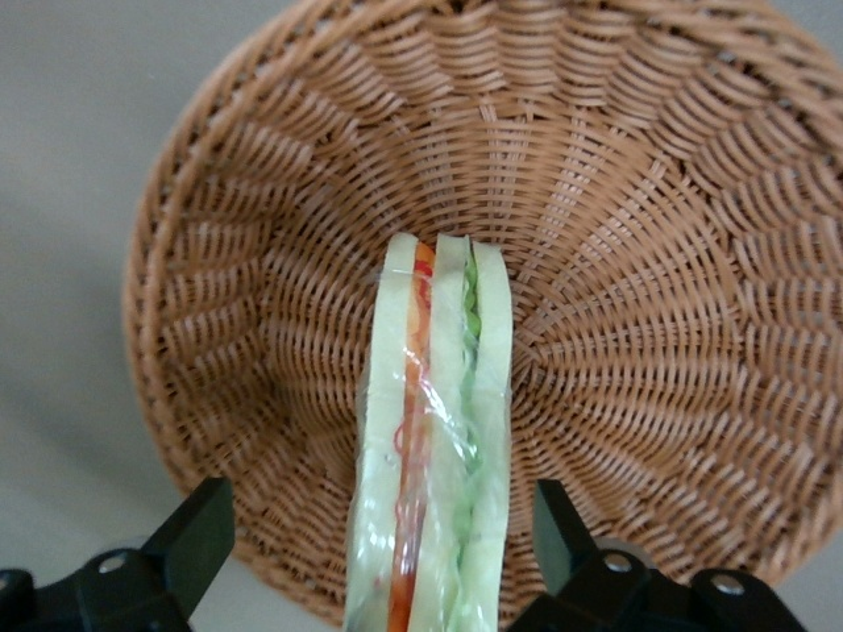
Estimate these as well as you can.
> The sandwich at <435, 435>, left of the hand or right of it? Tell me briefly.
Looks like right.
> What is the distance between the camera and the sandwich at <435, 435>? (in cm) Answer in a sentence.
It's 16.4 cm away.
